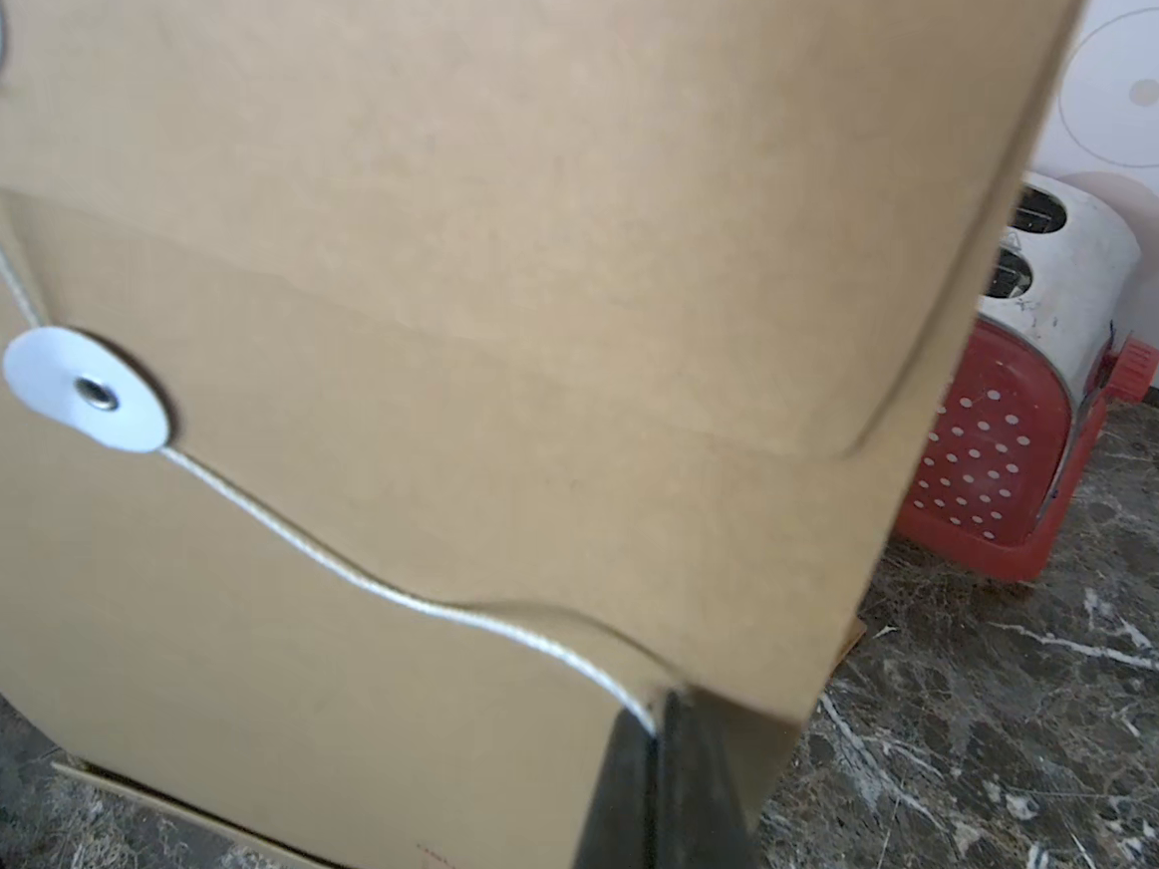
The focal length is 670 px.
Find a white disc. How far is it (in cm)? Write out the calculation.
Location: (71, 378)
Edge pixels: (8, 347), (171, 427)
Span in the image = √((171 − 8)² + (427 − 347)²) = 182 px
Real span ≈ 2.9 cm
Depth = focal length × real span / span in the image = 670 × 2.9 / 182 = 10.7 cm
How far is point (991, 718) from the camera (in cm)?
41.1
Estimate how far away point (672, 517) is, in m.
0.083
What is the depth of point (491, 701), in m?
0.123
